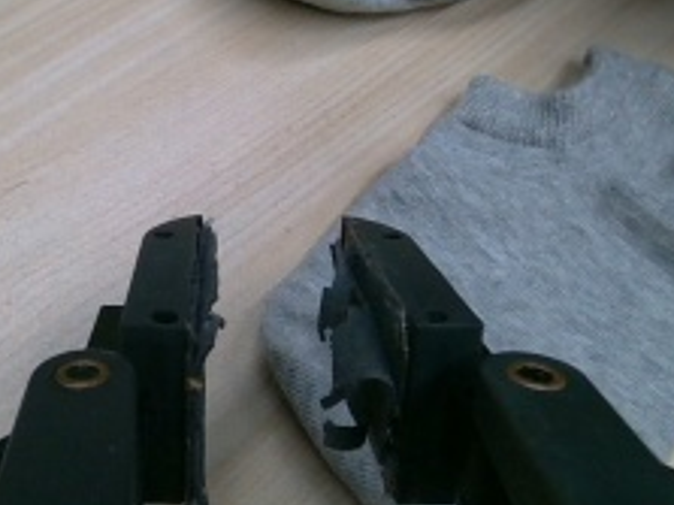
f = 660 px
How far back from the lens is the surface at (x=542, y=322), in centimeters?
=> 14.9 cm.
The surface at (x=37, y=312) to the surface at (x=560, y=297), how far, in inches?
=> 4.4 in.
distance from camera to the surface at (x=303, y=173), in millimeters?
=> 158 mm.
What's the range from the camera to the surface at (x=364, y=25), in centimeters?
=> 18.8 cm.
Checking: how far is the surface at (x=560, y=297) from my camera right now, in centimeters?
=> 15.4 cm.
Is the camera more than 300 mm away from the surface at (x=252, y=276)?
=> Nope.
